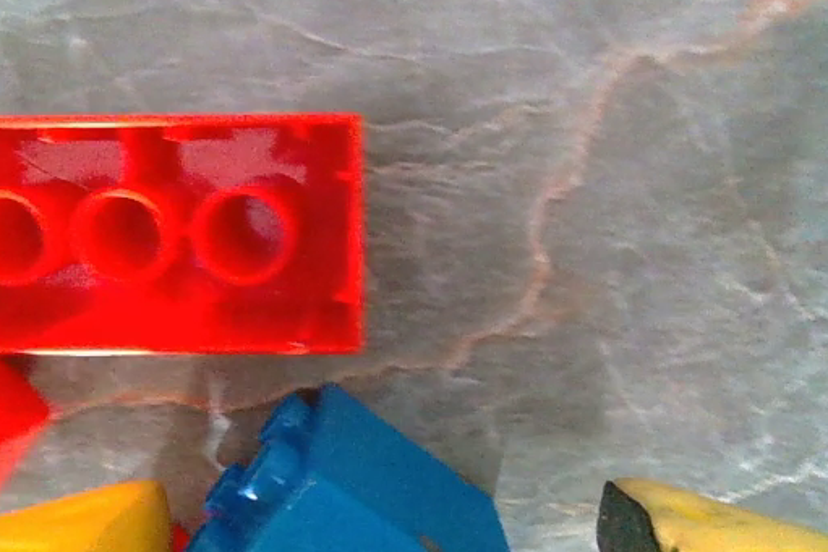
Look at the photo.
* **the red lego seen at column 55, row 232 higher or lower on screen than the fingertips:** Higher
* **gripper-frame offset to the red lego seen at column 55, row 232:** Left: 4.3 cm, then up: 4.1 cm, then forward: 0.9 cm
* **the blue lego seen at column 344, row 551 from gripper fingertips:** 1.1 cm
